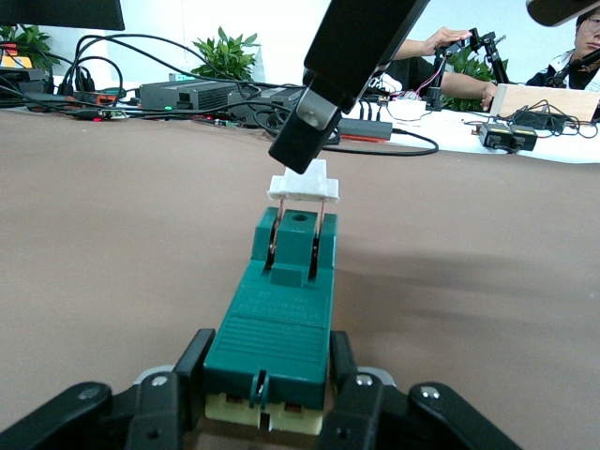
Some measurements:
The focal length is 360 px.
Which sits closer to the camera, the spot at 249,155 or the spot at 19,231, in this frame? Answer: the spot at 19,231
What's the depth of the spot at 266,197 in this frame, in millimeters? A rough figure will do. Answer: 352mm
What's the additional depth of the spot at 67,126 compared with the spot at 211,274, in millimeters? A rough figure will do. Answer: 339mm
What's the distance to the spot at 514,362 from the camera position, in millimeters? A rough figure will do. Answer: 176mm
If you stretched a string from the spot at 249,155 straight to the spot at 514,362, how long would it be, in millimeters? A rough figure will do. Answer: 385mm
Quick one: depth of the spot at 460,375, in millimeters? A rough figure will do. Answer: 167mm
